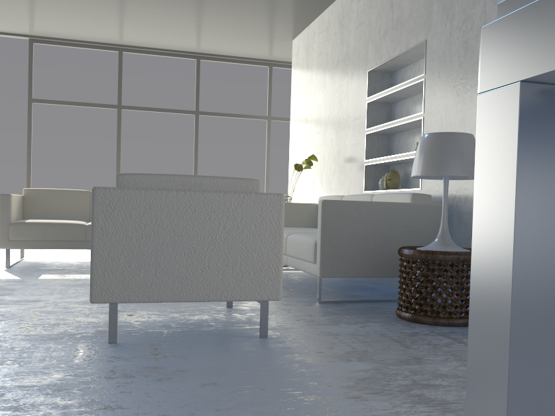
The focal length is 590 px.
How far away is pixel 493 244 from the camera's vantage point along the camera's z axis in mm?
862

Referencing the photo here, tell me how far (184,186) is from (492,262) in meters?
1.65

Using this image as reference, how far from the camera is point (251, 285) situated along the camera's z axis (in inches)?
92.8

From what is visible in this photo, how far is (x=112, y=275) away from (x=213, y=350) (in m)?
0.47

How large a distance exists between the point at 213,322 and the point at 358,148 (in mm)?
2641

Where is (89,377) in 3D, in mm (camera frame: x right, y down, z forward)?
(-574, 516, 1787)

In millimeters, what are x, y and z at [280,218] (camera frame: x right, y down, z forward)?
(14, 42, 2389)

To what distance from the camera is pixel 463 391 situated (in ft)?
5.67

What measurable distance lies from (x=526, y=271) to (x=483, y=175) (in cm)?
16

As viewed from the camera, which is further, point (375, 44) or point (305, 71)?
point (305, 71)

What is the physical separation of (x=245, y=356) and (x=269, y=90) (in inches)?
243

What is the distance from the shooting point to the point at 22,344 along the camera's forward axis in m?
2.19

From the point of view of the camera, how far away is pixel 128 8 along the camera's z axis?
6001 millimetres

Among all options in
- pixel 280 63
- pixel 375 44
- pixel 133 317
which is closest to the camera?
pixel 133 317

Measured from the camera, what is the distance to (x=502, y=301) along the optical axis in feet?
2.73

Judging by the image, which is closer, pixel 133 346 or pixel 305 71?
pixel 133 346

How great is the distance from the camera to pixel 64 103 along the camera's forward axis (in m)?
7.22

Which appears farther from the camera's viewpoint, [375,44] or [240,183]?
[375,44]

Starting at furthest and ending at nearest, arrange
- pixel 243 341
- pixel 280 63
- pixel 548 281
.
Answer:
pixel 280 63, pixel 243 341, pixel 548 281

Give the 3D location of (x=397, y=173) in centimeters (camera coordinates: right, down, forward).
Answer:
(92, -26, 449)

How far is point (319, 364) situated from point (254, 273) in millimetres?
511

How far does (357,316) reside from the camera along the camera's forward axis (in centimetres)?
293

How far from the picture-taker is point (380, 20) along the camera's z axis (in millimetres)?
4581
